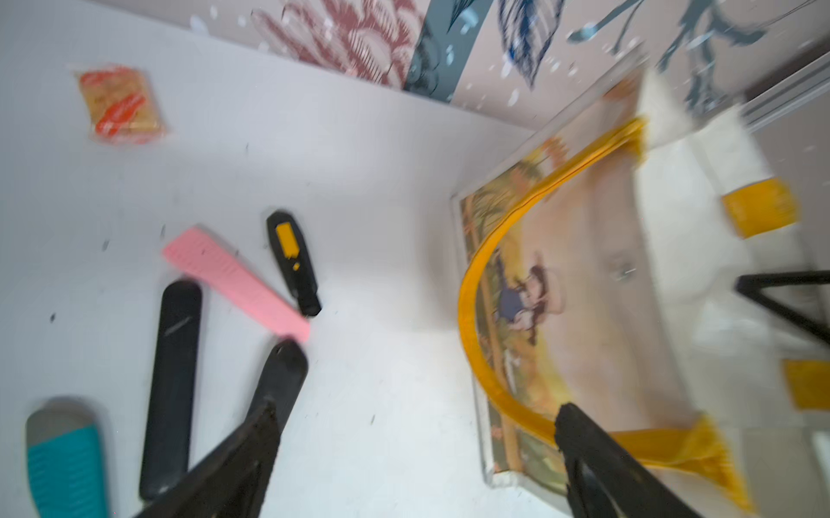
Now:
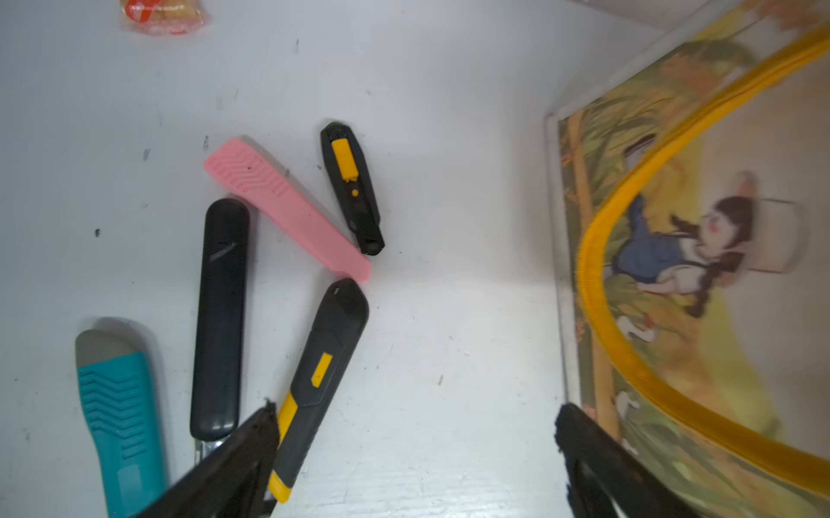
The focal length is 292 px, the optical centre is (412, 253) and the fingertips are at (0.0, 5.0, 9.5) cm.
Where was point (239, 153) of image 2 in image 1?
[195, 239]
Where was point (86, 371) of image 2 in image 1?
[36, 449]
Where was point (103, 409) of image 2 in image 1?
[53, 484]
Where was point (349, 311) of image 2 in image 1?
[290, 367]
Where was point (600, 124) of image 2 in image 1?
[481, 207]
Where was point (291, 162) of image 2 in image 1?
[240, 244]
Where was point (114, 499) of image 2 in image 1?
out of view
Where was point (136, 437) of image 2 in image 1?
[84, 508]
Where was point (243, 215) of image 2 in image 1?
[197, 292]
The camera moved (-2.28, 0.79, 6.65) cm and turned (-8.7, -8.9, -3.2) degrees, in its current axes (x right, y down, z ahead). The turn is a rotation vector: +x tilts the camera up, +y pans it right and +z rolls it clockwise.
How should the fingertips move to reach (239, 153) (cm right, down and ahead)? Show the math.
Match in image 1: (195, 239)
Lens distortion: small, but non-square pixels can throw off triangulation
Estimated depth ≈ 21.8 cm
Right of the camera ≈ -13.0 cm
Down from the camera ≈ -7.0 cm
From the fingertips = (right, down, depth) − fingertips = (-13.0, -7.0, 21.8) − (0.0, 5.0, 9.5) = (-13.0, -12.0, 12.3) cm
Between the fingers? no
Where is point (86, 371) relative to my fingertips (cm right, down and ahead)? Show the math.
Match in image 1: (36, 449)
Lens distortion: small
With the camera's turn undone = (36, 449) rotated by (8.7, 8.9, 3.2) degrees = (150, 352)
Shift in x = 150 − 86 = 64 px
Pixels from centre = 150 − 412 = -262 px
Depth = (focal length × move right − pixels from centre × move ahead) ÷ shift = (292 × (-2.28) − (-262) × 6.65) ÷ 64 = (-665.76 − (-1742.3)) ÷ 64 = 1076.54 ÷ 64 = 16.8 cm
Right of the camera ≈ -18.9 cm
Down from the camera ≈ 6.3 cm
From the fingertips = (right, down, depth) − fingertips = (-18.9, 6.3, 16.8) − (0.0, 5.0, 9.5) = (-18.9, 1.3, 7.3) cm
Between the fingers? no
